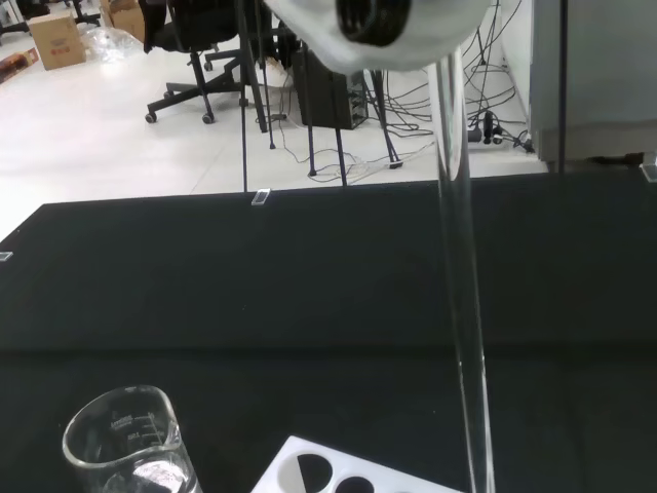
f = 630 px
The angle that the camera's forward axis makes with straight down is 59°.
